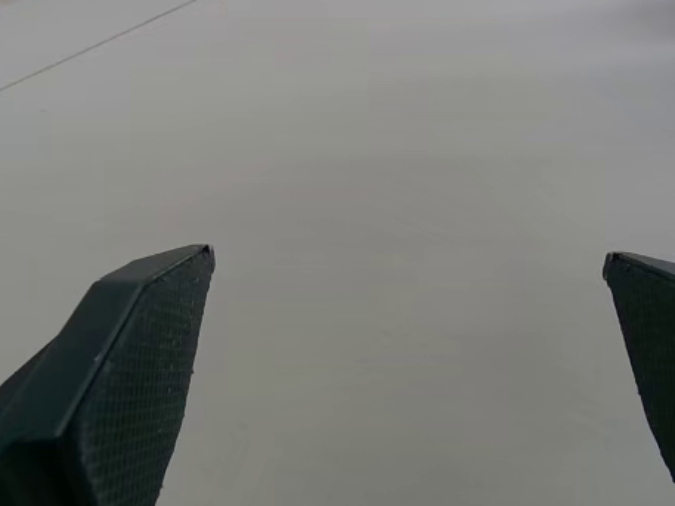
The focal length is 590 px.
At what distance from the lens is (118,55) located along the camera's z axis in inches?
13.03

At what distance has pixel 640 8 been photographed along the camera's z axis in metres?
0.38

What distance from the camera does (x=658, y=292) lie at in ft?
0.27

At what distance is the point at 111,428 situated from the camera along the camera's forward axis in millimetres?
65

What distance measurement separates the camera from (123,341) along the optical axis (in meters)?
0.07

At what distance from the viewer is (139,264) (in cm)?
8.7

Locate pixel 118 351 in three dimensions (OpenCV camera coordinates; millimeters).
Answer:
(-24, 11, 67)

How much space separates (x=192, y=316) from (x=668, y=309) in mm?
71

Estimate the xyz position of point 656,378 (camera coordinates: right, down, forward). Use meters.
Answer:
(0.047, 0.019, 0.083)

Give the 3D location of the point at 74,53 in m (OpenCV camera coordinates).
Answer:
(-0.151, -0.115, 0.337)

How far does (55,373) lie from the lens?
0.06 metres

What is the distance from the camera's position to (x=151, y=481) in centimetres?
7.5

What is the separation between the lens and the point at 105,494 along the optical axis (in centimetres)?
6.4
